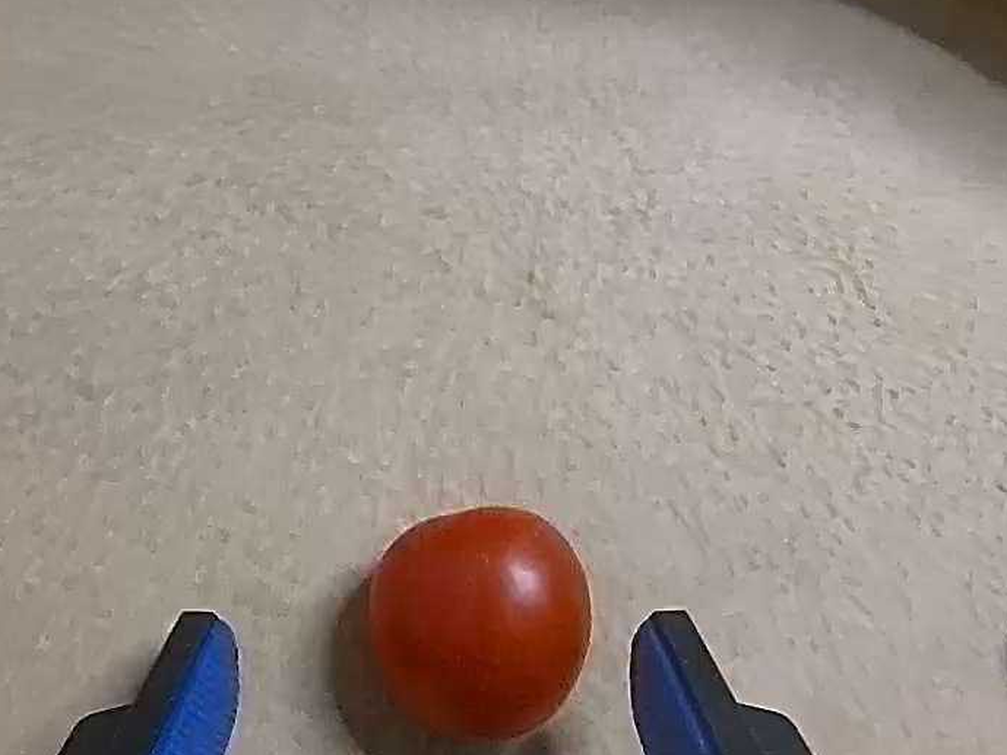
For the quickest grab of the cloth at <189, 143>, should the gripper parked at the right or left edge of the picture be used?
left

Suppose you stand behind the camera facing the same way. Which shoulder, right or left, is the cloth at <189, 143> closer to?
left

